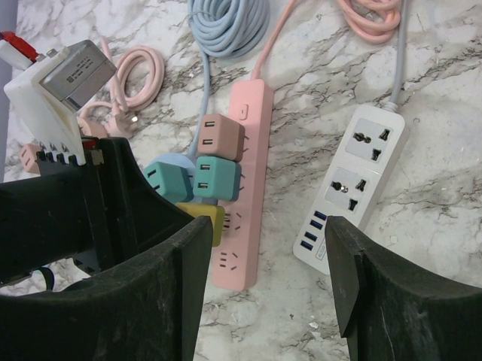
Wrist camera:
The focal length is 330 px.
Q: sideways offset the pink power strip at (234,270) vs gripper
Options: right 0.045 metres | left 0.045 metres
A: left 0.045 metres
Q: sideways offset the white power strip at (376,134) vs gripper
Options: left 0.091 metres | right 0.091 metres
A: right 0.091 metres
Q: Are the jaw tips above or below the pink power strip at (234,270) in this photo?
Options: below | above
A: above
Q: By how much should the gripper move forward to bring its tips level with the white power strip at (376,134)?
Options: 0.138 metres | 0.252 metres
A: 0.138 metres
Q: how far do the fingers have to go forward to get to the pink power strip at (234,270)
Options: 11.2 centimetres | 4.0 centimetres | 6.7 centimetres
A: 6.7 centimetres
